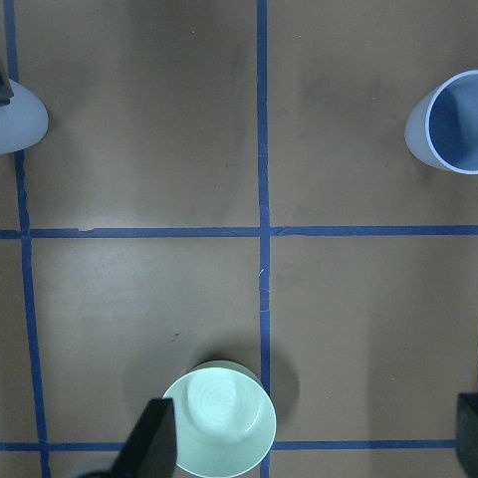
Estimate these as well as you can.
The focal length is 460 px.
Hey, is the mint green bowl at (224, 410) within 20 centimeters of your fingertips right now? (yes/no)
No.
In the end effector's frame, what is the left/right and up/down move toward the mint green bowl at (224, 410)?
Left: 7.2 centimeters, then down: 16.5 centimeters.
